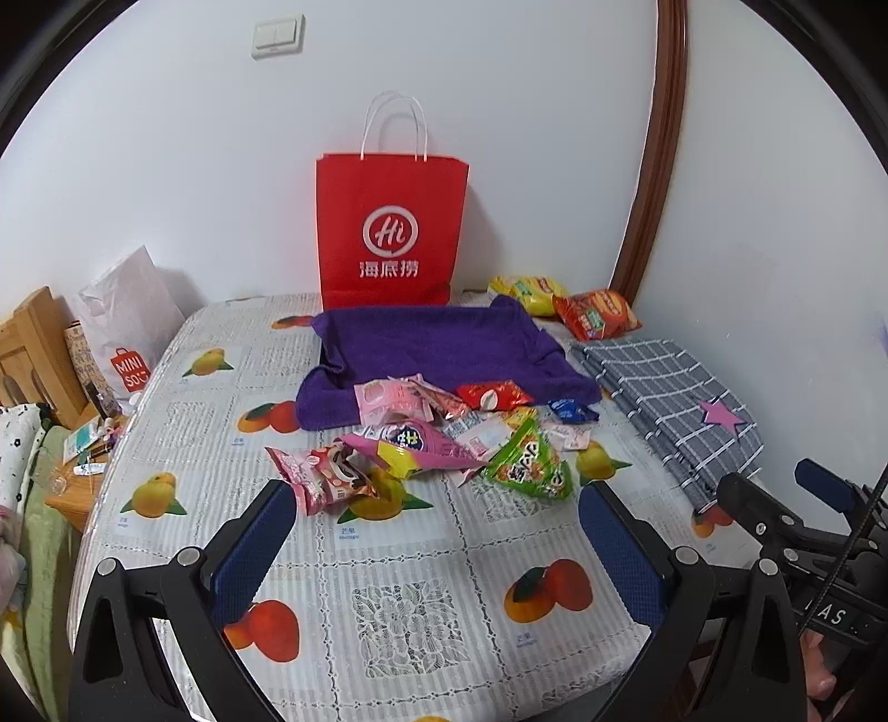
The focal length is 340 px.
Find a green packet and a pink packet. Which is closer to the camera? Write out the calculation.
Green packet: at (525, 465), depth ~ 30.4 cm
Pink packet: at (383, 399), depth ~ 34.0 cm
Compare the depths: 30.4 < 34.0
Closer: green packet
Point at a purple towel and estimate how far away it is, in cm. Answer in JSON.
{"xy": [448, 344], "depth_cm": 51.2}
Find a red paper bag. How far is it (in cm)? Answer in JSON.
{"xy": [389, 214], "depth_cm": 45.9}
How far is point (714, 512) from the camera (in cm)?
29.9
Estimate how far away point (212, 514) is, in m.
0.254
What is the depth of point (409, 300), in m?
0.572
